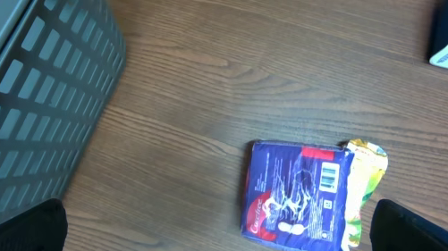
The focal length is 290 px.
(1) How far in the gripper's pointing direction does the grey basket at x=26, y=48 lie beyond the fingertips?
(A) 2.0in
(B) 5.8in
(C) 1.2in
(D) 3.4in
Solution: (B) 5.8in
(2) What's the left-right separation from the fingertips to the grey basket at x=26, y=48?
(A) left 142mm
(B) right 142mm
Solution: (A) left 142mm
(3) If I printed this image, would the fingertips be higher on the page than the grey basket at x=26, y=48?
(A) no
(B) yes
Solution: (A) no
